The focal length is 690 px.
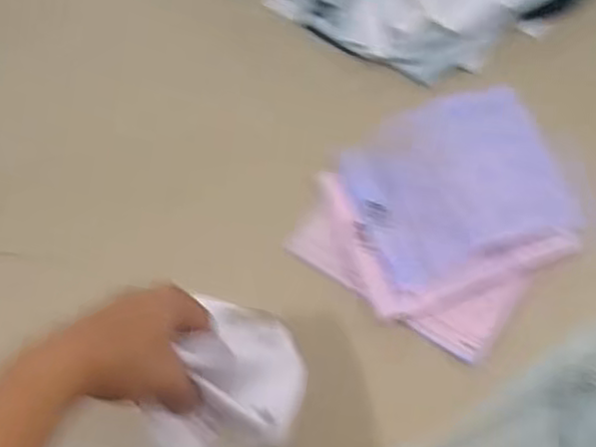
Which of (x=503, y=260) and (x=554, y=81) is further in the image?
(x=554, y=81)

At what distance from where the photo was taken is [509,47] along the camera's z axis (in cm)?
67.0

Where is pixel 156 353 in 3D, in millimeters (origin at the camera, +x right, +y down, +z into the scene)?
(-85, 82, 450)

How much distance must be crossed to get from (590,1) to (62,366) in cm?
58.8

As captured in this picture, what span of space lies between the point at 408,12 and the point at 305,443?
0.422 meters

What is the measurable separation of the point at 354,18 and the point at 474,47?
0.407 feet

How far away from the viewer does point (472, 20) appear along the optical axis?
674 mm

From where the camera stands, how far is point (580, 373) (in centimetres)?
37.7

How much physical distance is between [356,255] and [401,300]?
5.8 centimetres

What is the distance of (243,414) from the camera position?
491 mm

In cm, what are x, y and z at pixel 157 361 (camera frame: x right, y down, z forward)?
(-8.4, 8.6, 44.9)

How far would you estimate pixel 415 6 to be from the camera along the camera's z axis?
68.5cm

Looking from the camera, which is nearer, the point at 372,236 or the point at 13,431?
the point at 13,431

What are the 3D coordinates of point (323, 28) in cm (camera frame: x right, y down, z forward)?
(3.0, -19.8, 72.0)

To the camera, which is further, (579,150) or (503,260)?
(579,150)

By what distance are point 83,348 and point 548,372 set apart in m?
0.264

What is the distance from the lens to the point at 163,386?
45.4cm

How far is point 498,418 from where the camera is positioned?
0.416 meters

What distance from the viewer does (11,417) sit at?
0.356 m

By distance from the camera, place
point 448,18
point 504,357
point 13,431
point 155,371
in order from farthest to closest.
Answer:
point 448,18 → point 504,357 → point 155,371 → point 13,431

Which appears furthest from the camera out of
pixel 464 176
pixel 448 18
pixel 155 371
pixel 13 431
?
pixel 448 18

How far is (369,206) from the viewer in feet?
2.073

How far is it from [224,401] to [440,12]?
0.429 m
